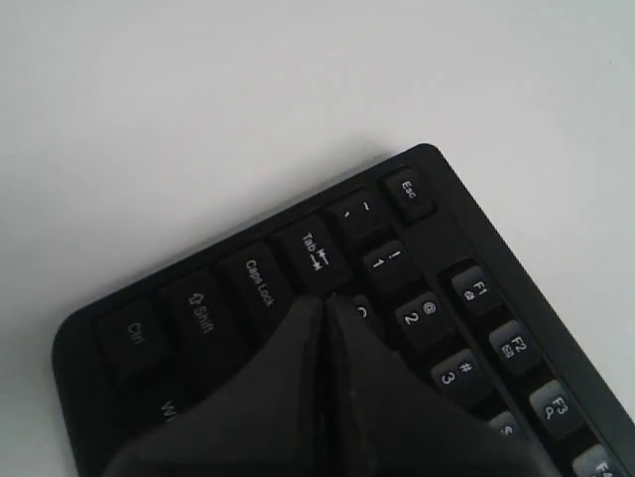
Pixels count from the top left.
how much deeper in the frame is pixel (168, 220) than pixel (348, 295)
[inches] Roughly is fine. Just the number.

1

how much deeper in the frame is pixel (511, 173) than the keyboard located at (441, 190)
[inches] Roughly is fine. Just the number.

1

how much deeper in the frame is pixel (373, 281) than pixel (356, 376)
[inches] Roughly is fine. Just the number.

3

